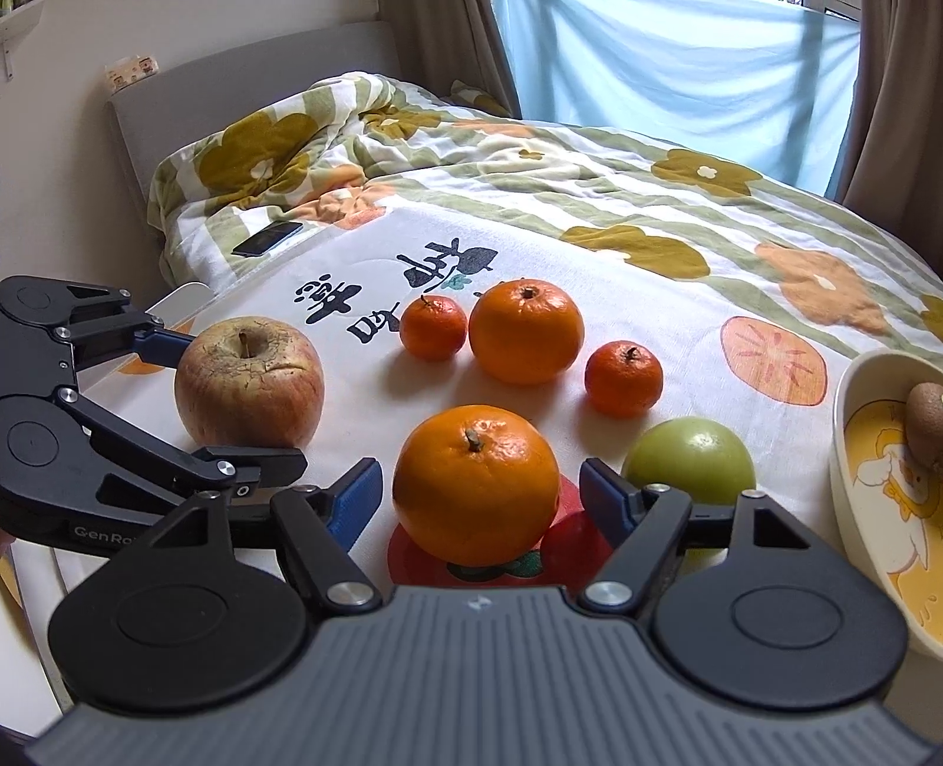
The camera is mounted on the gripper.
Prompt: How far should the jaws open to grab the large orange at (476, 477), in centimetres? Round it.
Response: Roughly 5 centimetres.

